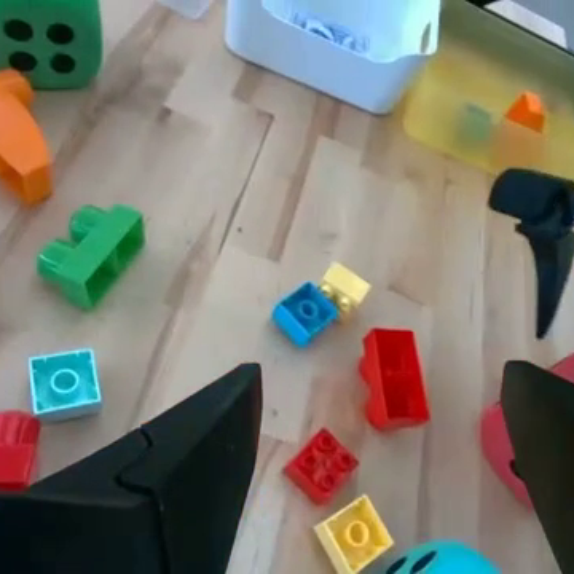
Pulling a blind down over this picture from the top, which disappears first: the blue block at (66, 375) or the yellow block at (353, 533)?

the blue block

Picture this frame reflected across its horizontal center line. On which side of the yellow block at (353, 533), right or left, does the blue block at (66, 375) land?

left

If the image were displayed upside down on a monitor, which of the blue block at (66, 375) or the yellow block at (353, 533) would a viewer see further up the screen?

the yellow block

